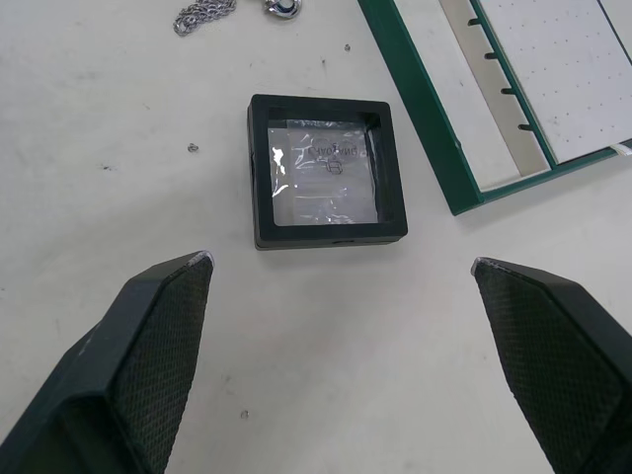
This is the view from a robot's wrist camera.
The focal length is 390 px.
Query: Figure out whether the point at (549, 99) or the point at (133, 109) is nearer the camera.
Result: the point at (133, 109)
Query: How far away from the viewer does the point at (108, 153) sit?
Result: approx. 161 mm
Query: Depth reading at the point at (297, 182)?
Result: approx. 176 mm
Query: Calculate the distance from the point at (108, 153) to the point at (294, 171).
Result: approx. 79 mm
